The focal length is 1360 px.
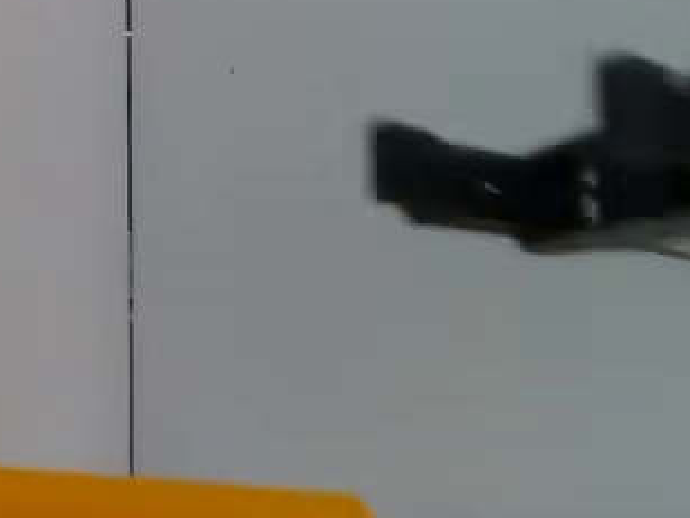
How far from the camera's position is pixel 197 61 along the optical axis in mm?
877

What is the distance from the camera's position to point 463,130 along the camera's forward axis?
832 mm

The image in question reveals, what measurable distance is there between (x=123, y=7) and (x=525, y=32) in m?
0.26

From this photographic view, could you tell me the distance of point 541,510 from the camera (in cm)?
82.9

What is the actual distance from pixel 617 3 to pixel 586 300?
0.574 ft

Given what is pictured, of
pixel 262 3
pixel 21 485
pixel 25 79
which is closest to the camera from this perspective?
pixel 21 485

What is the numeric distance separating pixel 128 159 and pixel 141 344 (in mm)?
122

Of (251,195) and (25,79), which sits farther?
(251,195)

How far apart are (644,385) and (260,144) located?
0.927 ft

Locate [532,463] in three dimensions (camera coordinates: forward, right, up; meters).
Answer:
(0.829, 0.115, -0.126)

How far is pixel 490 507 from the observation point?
837mm

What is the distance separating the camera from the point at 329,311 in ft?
2.83

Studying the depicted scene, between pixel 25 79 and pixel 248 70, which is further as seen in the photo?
pixel 248 70

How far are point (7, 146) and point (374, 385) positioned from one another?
0.877 ft

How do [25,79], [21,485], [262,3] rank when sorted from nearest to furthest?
1. [21,485]
2. [25,79]
3. [262,3]

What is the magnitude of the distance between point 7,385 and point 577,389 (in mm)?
334

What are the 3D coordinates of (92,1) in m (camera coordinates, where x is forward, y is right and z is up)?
(0.843, -0.153, 0.157)

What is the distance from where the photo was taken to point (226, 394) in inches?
34.81

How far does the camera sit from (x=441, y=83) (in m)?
0.83

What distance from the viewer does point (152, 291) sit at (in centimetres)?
89.5

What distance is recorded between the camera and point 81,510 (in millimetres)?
551

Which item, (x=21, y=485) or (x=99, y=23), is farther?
(x=99, y=23)

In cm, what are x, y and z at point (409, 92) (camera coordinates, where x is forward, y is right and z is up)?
(84.1, 4.0, 10.2)
